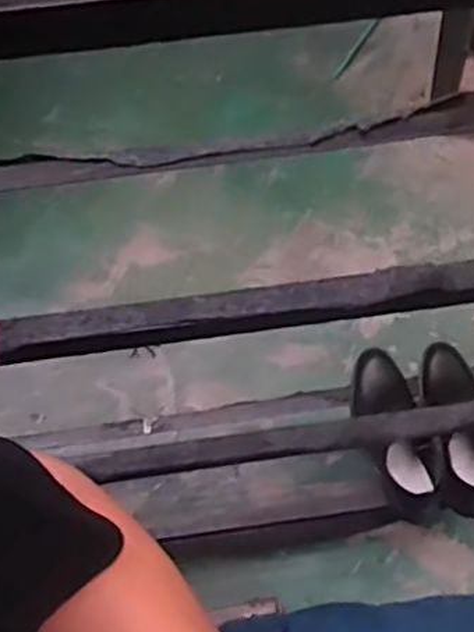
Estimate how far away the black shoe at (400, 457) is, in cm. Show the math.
Edges: (361, 353), (432, 517)
Real size across the view ≈ 26.5 cm
Size in the image = √((432 − 361)² + (517 − 353)²) = 179 px
Focal length ≈ 800 px
Distance from the camera = focal length × real size ÷ size in the image = 800 × 26.5 ÷ 179 = 118.4 cm
